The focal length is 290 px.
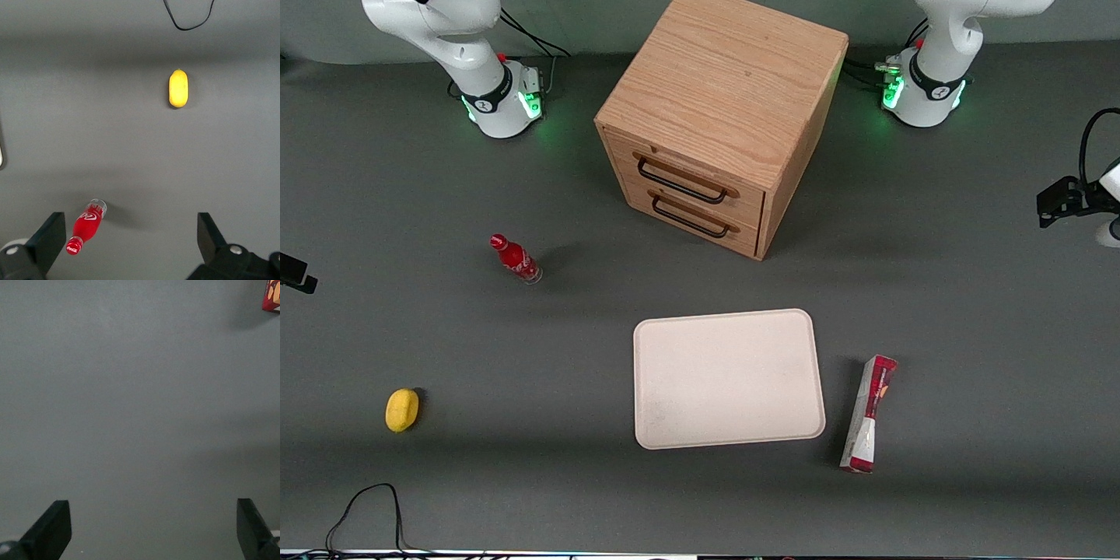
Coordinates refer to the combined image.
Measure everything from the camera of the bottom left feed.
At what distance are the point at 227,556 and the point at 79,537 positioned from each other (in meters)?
0.321

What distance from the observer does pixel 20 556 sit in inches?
4.18

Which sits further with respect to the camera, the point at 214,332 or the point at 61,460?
the point at 61,460

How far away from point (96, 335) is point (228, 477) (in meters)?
0.370

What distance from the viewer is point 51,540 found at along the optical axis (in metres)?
0.133

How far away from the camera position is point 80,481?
610mm

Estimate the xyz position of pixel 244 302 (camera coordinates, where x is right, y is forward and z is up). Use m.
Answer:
(0.182, 0.473, 0.204)

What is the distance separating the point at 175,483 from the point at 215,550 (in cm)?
17.1

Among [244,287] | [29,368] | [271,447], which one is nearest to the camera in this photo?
[244,287]

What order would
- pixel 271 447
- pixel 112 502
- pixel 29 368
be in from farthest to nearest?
pixel 112 502, pixel 29 368, pixel 271 447

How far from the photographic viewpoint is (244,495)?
554 millimetres

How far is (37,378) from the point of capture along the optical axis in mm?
573

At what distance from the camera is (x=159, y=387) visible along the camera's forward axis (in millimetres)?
534

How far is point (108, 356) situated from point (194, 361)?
16.0cm

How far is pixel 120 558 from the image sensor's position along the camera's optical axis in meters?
0.639

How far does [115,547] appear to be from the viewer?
63.4 cm

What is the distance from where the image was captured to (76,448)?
0.593m

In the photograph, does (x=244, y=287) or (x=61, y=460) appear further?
(x=61, y=460)

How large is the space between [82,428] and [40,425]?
0.288 ft

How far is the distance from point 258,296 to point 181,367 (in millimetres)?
181

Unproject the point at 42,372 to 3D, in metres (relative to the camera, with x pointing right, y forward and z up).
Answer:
(-0.185, 0.569, 0.091)

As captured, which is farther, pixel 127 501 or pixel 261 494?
pixel 127 501

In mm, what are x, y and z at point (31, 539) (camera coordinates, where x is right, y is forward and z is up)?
(-43, 120, -48)
